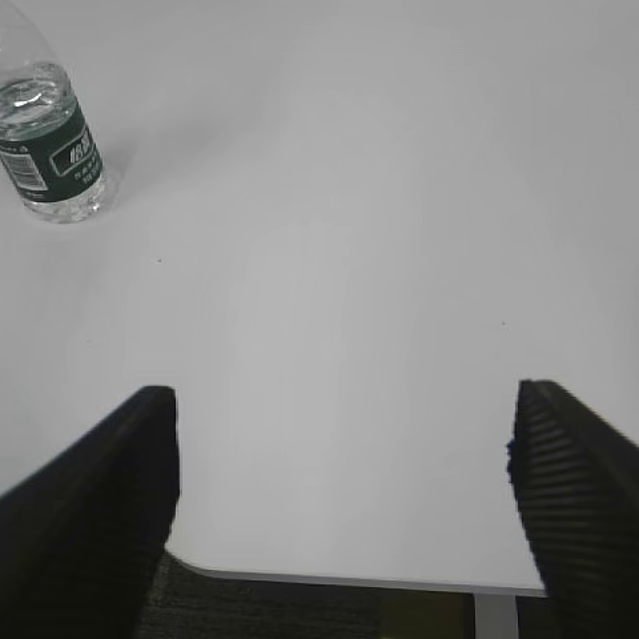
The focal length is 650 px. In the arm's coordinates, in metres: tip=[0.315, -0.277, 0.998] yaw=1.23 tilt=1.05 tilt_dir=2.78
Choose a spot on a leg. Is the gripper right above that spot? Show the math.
Leg: at (493, 617)
Where the gripper would land: (325, 637)
Offset right in the picture ≈ 0.095 m
Offset up in the picture ≈ 0.019 m
Picture right, in the arm's axes = (cos(yaw), sin(yaw)) = (cos(1.23), sin(1.23)) = (0.334, 0.942)
Picture up, in the arm's axes = (-sin(yaw), cos(yaw)) = (-0.942, 0.334)
Move = offset right × picture right + offset up × picture up = 0.095 × (0.334, 0.942) + 0.019 × (-0.942, 0.334) = (0.014, 0.096) m
Target = tip + move = (0.315, -0.277) + (0.014, 0.096) = (0.329, -0.181) m
Distance to move = √(0.014² + 0.096²) = 0.097 m
Lined up (within 0.02 m)? 0.097 ≥ 0.02, so no
